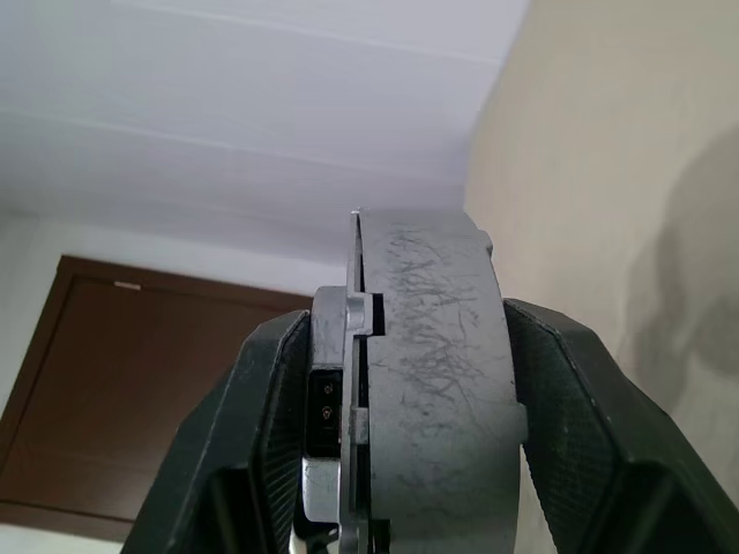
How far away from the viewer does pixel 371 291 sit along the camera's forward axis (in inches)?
3.49

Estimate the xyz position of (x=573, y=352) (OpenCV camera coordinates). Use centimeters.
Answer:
(3.4, 1.2, 7.3)

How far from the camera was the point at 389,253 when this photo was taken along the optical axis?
9.6 centimetres

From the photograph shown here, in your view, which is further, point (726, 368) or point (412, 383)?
point (726, 368)

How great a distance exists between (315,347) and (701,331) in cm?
17.9

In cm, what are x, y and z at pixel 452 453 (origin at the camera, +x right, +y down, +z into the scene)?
(1.4, 2.8, 7.2)

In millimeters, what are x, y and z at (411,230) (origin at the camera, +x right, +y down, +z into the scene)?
(11, -11, 103)

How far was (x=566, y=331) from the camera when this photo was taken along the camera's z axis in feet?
0.256

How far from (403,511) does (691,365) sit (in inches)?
6.95

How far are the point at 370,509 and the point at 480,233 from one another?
62 millimetres

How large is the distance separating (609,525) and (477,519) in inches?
0.74

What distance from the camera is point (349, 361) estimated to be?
81 millimetres

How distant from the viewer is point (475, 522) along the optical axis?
71mm

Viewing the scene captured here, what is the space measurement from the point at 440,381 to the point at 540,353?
0.019 m

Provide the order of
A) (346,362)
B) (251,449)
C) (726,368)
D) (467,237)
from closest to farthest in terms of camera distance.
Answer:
1. (251,449)
2. (346,362)
3. (467,237)
4. (726,368)

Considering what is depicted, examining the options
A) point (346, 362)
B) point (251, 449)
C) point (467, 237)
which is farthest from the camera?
point (467, 237)

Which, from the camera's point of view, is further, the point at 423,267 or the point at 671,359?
the point at 671,359

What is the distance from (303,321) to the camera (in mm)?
92

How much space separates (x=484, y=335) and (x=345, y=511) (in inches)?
1.49

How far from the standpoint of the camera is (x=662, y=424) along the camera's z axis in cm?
6.2

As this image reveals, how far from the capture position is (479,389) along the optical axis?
0.076 meters

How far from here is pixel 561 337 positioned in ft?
0.250
